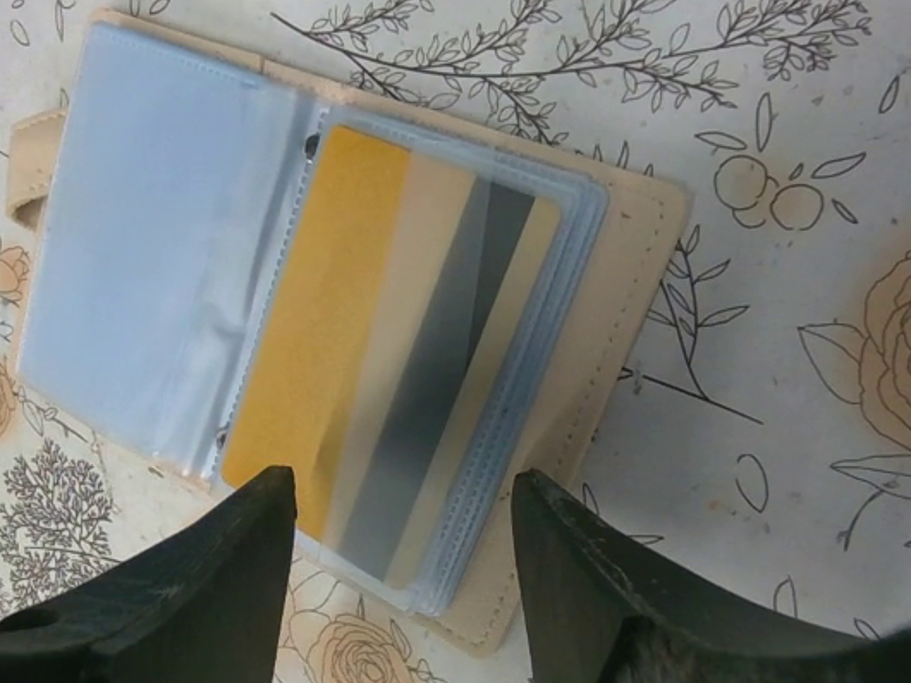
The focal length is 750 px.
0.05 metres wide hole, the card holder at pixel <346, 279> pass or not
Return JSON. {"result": false}
